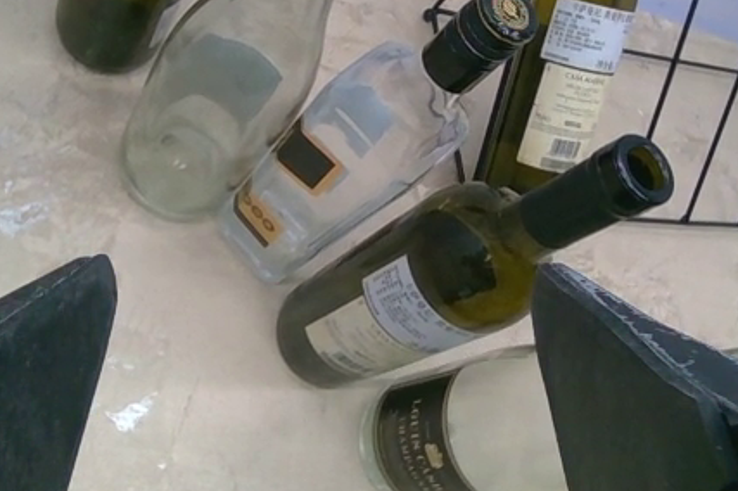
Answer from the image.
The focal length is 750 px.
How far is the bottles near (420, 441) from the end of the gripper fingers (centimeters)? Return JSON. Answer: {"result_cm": 30.5}
